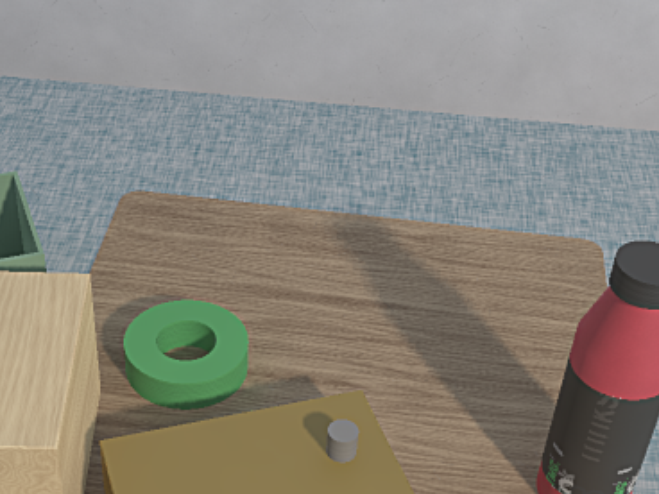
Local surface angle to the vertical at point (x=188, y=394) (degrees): 0
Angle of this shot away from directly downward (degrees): 53
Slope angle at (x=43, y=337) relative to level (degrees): 0
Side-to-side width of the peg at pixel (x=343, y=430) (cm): 1.4
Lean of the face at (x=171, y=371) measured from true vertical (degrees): 89
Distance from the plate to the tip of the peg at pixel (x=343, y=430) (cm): 1.4
